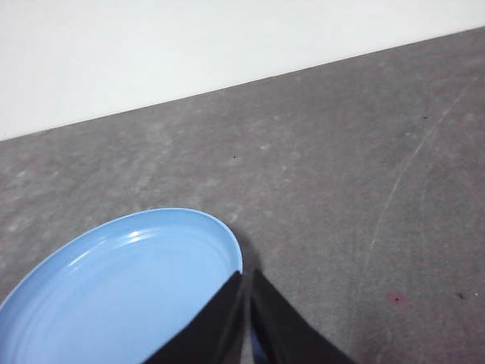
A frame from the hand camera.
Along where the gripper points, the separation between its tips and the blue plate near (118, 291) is 6.2in.
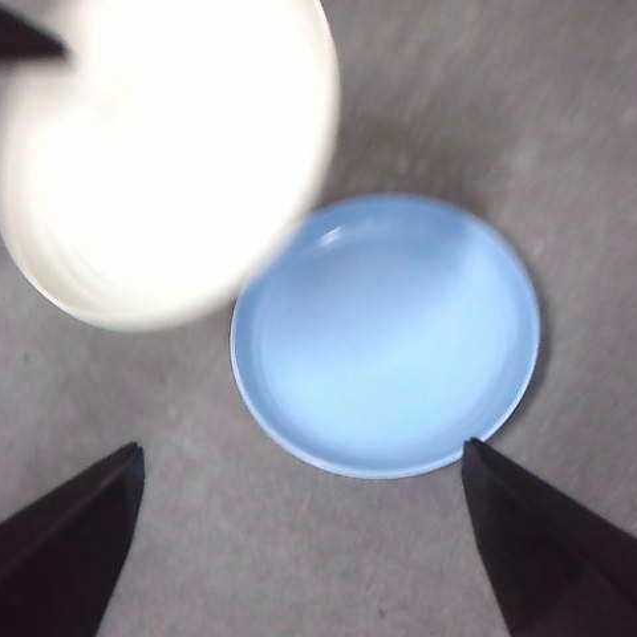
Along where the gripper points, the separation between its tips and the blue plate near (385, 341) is 10.7in.
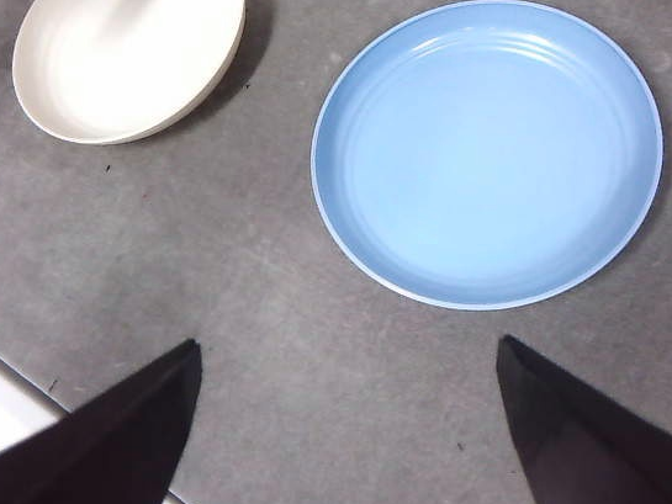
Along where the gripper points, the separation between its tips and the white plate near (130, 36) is 14.6in.
